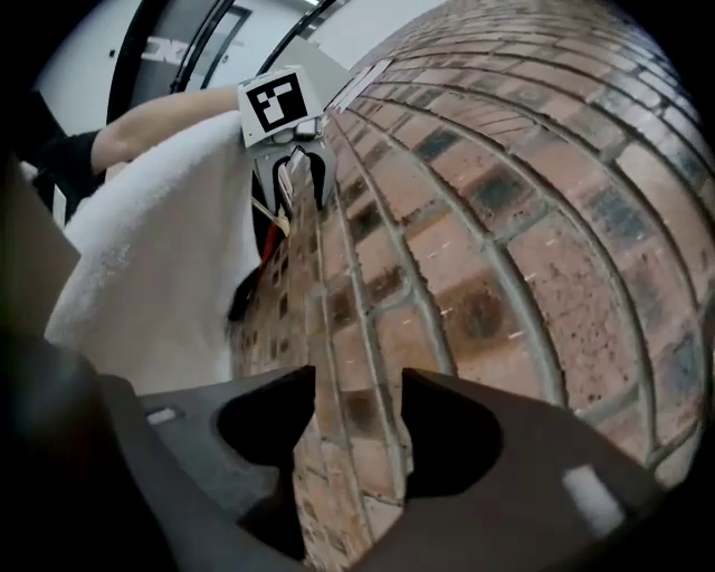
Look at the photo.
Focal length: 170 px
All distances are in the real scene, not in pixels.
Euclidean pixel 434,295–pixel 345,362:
11.4 cm
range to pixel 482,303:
9.4 cm
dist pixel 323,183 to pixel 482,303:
25.3 cm
